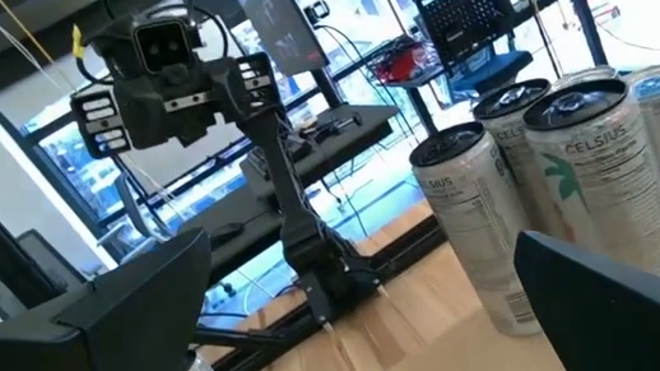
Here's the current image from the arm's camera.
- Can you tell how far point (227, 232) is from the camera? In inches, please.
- 44.7 inches.
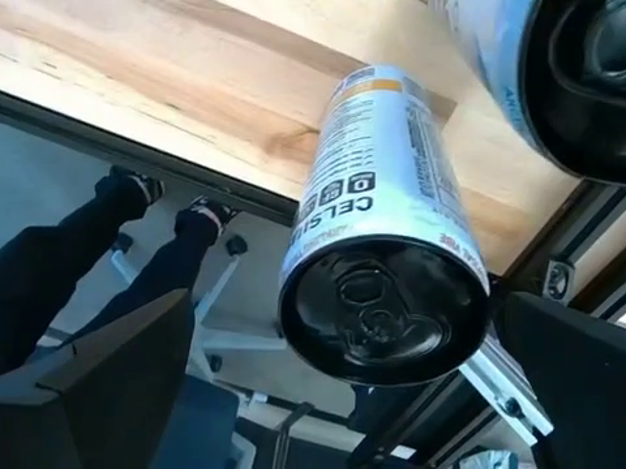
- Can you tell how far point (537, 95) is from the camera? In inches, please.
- 2.9 inches.
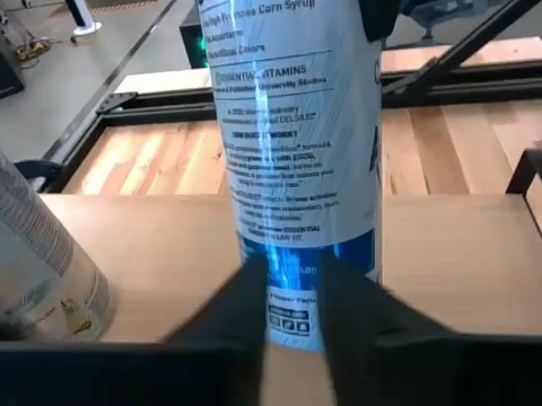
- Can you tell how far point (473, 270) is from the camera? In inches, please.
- 7.6 inches.
